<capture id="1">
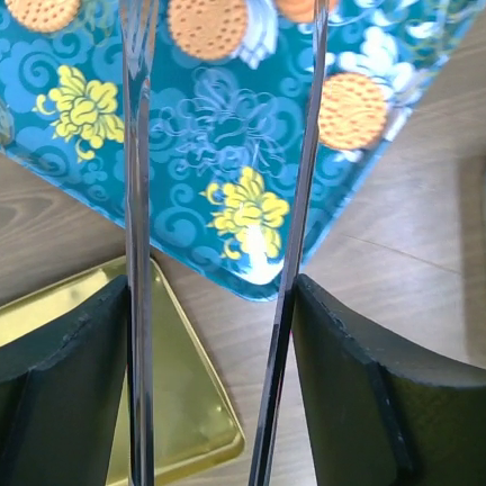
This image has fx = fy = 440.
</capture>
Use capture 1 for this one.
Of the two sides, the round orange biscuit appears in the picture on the right.
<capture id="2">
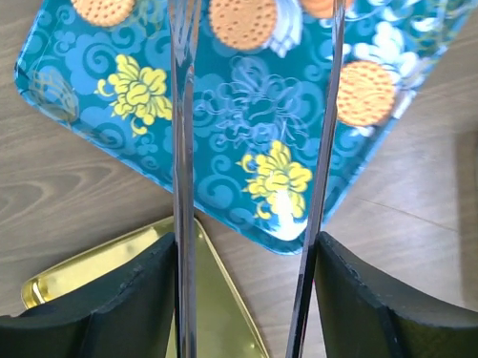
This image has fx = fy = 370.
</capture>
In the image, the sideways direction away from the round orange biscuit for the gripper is left.
